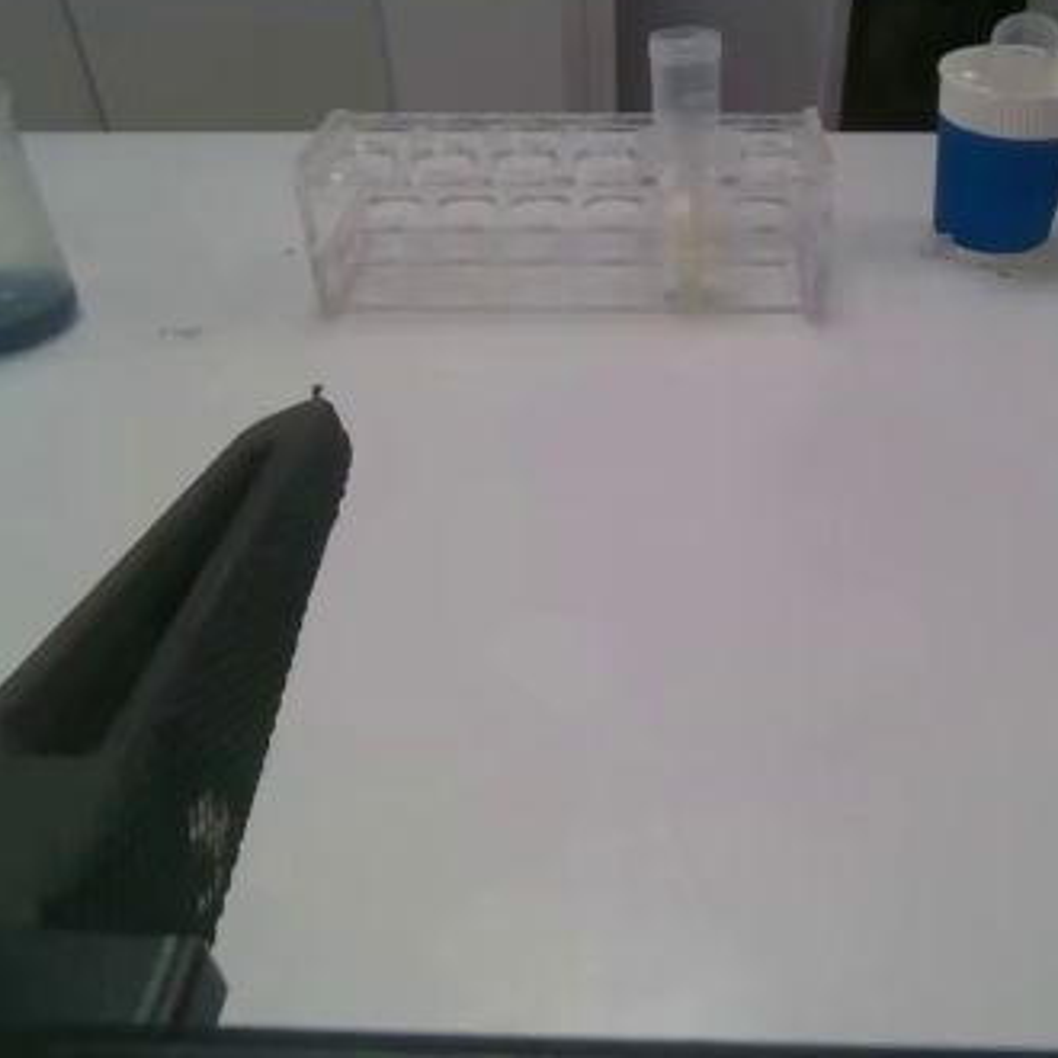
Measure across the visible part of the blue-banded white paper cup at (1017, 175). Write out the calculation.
Physical span ≈ 9.4 cm
Edge pixels: (1014, 250), (1023, 48)
Span in pixels = √((1023 - 1014)² + (250 - 48)²) = 202 px
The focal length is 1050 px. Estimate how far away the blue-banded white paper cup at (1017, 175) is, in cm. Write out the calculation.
Distance from the camera = focal length · physical span / span in pixels = 1050 · 9.4 / 202 = 48.9 cm
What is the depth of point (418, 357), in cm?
46.6
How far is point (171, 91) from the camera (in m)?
1.382
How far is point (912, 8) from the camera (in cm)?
256.2
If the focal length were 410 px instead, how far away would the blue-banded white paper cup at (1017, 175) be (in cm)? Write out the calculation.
Distance from the camera = focal length · physical span / span in pixels = 410 · 9.4 / 202 = 19.1 cm
